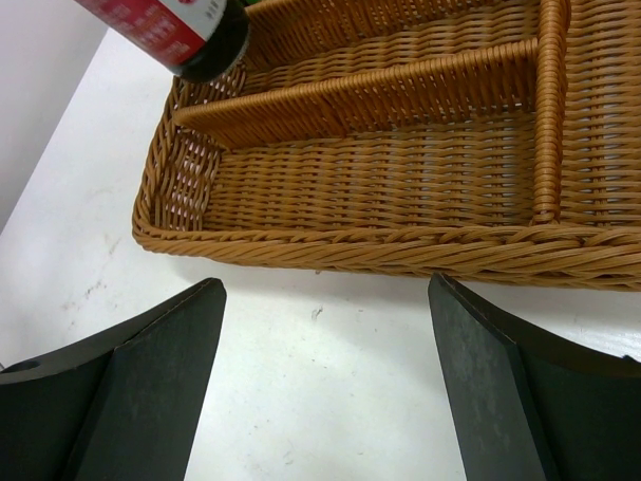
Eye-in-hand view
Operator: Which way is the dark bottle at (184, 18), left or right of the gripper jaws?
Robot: left
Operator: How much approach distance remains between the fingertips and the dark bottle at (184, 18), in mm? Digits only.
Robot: 172
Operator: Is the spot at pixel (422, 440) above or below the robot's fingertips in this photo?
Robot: below
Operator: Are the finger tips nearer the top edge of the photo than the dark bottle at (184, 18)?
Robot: no
